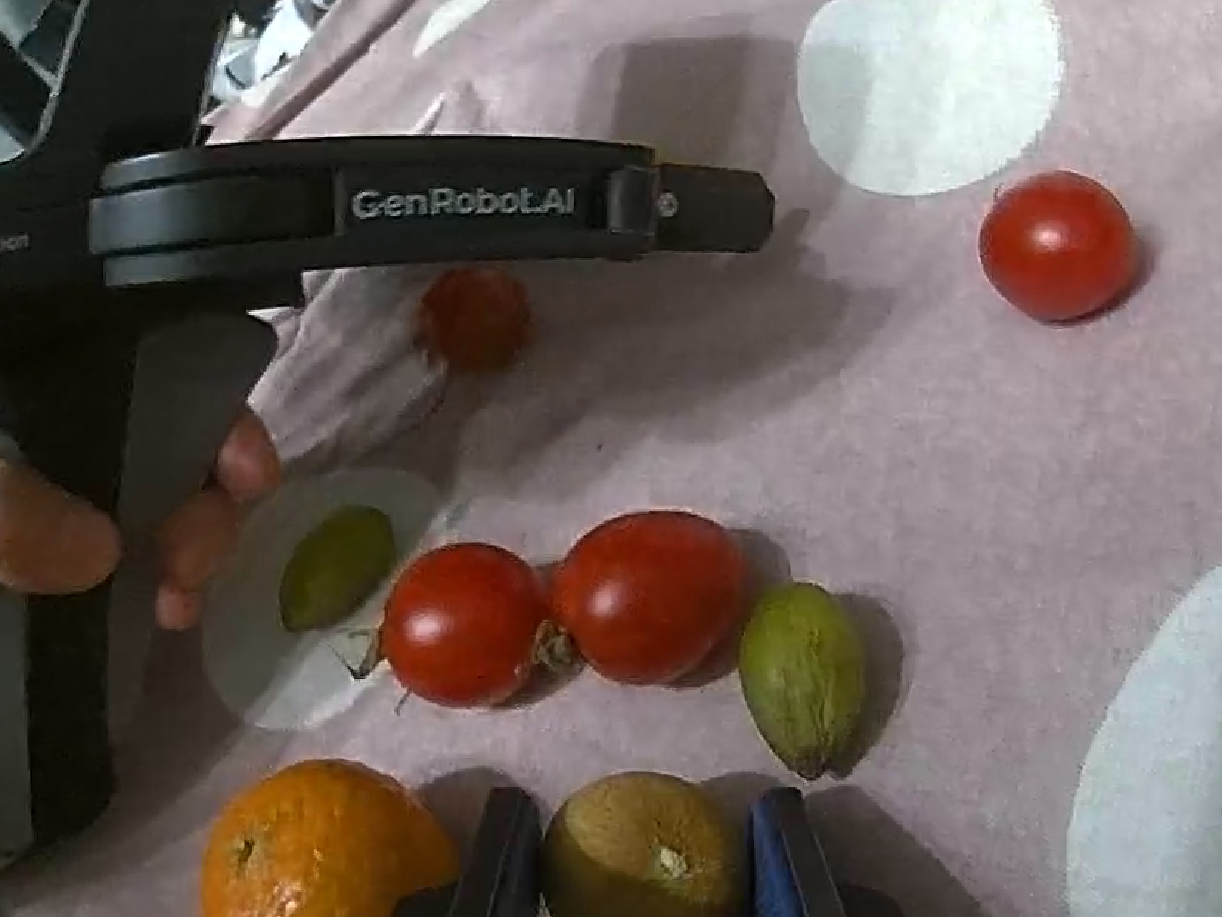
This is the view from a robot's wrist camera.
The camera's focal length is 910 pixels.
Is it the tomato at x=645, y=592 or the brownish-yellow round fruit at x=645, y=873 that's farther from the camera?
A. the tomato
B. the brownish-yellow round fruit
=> A
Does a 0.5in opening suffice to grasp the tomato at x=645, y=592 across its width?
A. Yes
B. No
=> B
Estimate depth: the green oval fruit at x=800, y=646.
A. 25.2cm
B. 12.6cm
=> B
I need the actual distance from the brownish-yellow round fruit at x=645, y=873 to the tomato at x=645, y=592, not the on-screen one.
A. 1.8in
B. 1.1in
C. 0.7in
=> A
